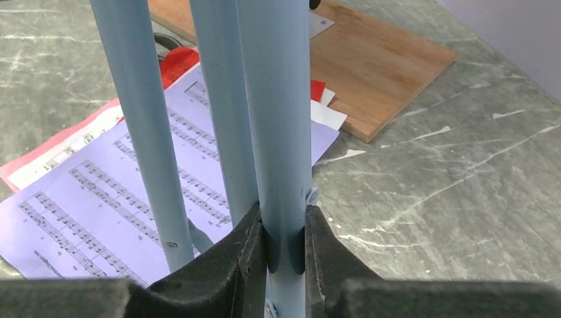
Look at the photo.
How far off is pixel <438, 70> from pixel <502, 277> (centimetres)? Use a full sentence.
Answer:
A straight line from pixel <502, 277> to pixel <438, 70> would be 28.9 centimetres long.
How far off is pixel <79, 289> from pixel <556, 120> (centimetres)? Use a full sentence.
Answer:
A straight line from pixel <556, 120> to pixel <79, 289> would be 55.7 centimetres long.
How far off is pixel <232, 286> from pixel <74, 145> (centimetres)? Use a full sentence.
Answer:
A straight line from pixel <74, 145> to pixel <232, 286> would be 42.2 centimetres long.
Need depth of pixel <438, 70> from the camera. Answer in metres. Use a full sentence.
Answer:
Along the camera's viewing axis, pixel <438, 70> is 0.513 metres out.
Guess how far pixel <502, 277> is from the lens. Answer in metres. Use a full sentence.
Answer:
The camera sees pixel <502, 277> at a depth of 0.326 metres.
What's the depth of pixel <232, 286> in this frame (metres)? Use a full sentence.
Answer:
Pixel <232, 286> appears at a camera distance of 0.074 metres.
